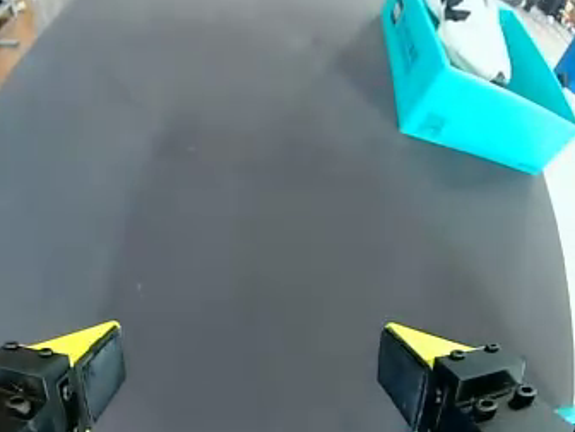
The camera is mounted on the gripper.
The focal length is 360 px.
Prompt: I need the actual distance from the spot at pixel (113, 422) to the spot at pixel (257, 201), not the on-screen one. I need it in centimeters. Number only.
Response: 29.0

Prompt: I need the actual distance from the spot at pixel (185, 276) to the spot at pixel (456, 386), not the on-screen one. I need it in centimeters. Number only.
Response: 32.6

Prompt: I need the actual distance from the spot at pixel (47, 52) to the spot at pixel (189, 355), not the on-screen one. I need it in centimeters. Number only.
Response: 53.3

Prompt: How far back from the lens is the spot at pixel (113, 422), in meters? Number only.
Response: 0.278

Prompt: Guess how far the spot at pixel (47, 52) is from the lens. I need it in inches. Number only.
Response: 18.2

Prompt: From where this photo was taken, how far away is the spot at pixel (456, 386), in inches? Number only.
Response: 2.7

